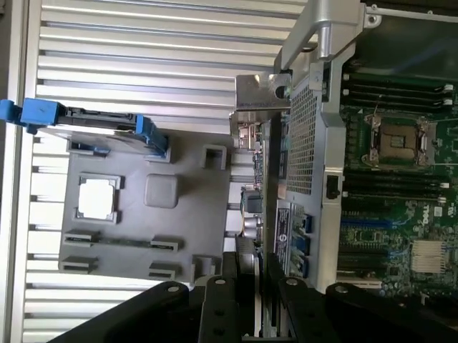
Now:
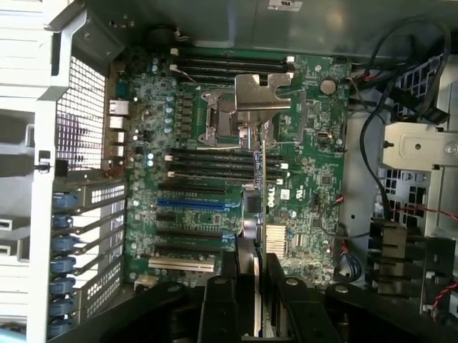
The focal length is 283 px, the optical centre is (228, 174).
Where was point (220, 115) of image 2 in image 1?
[382, 137]
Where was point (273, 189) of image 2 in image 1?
[427, 207]
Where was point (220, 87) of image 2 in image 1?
[380, 111]
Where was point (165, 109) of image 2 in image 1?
hidden
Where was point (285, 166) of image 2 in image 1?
[447, 185]
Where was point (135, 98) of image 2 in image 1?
hidden
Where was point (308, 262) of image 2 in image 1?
out of view
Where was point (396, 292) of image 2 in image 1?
out of view
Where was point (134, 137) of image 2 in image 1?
hidden
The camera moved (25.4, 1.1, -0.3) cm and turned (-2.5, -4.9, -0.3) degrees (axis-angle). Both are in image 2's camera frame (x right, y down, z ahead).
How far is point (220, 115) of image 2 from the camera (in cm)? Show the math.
Same point in image 1: (382, 137)
Lens distortion: small
Corrected for the turn = (382, 137) rotated by (2.5, 4.9, 0.3) degrees = (416, 123)
Disparity in x = 416 - 220 = 196 px
Pixels from centre = 416 - 228 = 188 px
Depth = (focal length * move right - pixels from centre * move ahead) / disparity = (283 * 25.4 - 188 * (-0.3)) / 196 = (7188.2 - (-56.4)) / 196 = 7244.6 / 196 = 37.0 cm
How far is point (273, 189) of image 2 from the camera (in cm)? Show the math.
Same point in image 1: (427, 207)
Lens distortion: small
Corrected for the turn = (427, 207) rotated by (2.5, 4.9, 0.3) degrees = (464, 198)
Disparity in x = 464 - 273 = 191 px
Pixels from centre = 464 - 228 = 236 px
Depth = (focal length * move right - pixels from centre * move ahead) / disparity = (283 * 25.4 - 236 * (-0.3)) / 191 = (7188.2 - (-70.8)) / 191 = 7259 / 191 = 38.0 cm
